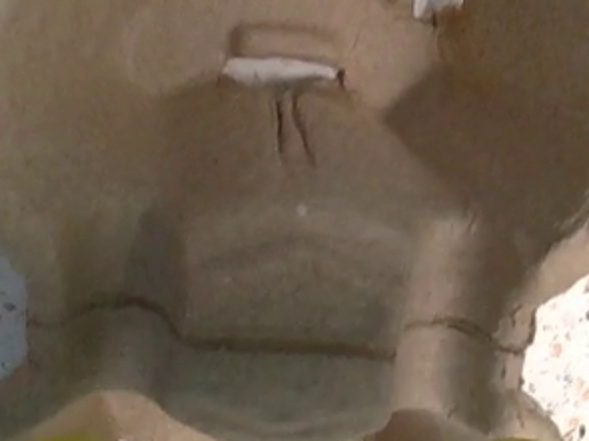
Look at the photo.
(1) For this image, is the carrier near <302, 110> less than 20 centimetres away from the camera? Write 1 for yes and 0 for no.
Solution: 1
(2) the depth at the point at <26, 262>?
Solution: 9.9 centimetres
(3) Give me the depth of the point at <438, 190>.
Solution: 11.9 centimetres
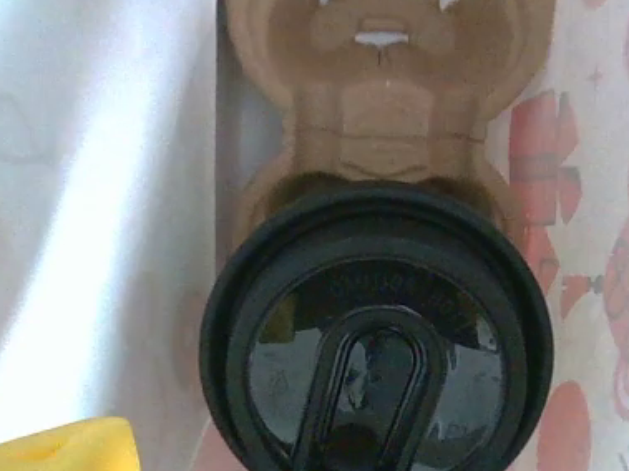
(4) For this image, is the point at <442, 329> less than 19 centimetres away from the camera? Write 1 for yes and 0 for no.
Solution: 1
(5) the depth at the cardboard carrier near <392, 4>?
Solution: 23.3 centimetres
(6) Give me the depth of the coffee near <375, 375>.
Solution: 14.9 centimetres
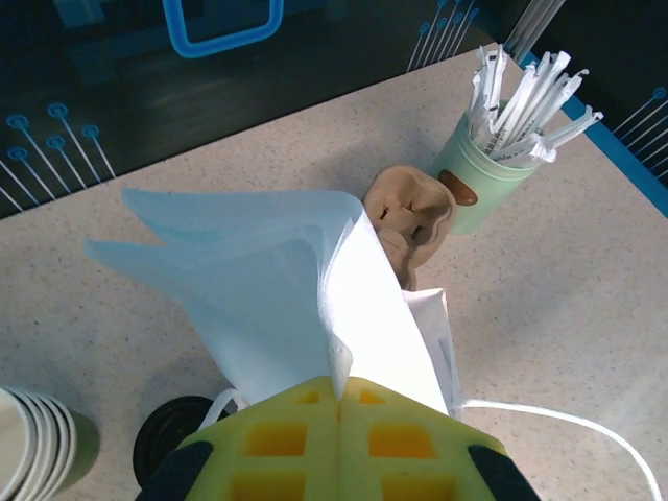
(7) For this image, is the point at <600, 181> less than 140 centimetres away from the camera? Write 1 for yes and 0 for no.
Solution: 1
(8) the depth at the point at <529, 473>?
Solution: 45.9 centimetres
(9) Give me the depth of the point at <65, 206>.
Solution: 49.8 centimetres
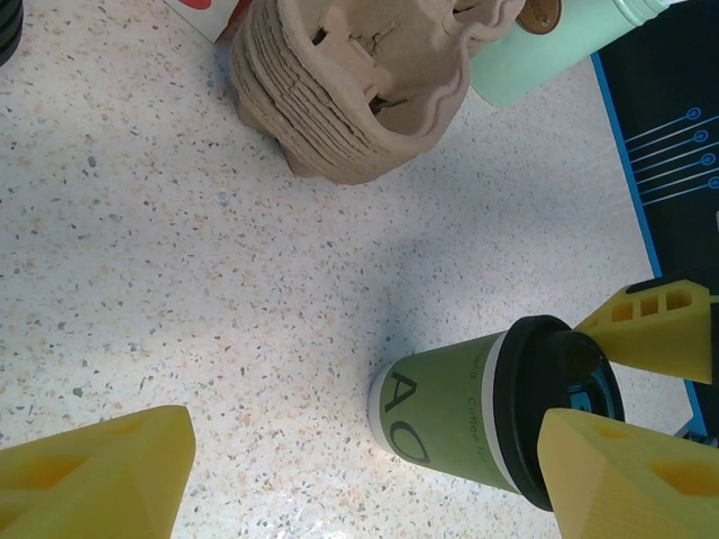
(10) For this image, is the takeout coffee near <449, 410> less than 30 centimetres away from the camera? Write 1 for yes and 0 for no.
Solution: 1
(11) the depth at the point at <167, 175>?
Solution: 22.6 centimetres
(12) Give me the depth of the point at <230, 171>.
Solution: 24.9 centimetres
